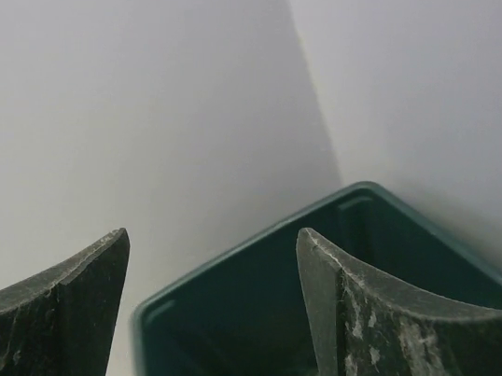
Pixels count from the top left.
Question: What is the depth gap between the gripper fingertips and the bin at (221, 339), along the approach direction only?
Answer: 3.0in.

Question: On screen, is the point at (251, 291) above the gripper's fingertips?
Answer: No.

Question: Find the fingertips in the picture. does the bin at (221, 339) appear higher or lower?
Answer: Lower.

